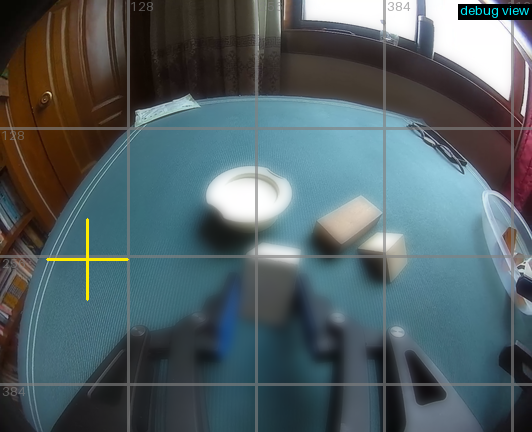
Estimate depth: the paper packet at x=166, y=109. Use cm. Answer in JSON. {"result_cm": 35}
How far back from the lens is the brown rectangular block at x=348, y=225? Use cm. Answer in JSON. {"result_cm": 15}
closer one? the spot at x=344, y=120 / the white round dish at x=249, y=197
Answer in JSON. {"result": "white round dish at x=249, y=197"}
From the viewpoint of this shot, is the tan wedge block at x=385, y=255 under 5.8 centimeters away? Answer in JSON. {"result": false}
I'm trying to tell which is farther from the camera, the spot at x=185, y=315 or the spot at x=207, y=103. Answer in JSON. {"result": "spot at x=207, y=103"}
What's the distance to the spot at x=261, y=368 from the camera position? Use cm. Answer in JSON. {"result_cm": 10}
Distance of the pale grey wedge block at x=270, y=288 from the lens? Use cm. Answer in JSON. {"result_cm": 11}
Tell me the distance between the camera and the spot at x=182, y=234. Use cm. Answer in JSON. {"result_cm": 16}
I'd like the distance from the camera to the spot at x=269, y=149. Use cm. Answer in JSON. {"result_cm": 24}
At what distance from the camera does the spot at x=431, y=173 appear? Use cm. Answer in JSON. {"result_cm": 23}
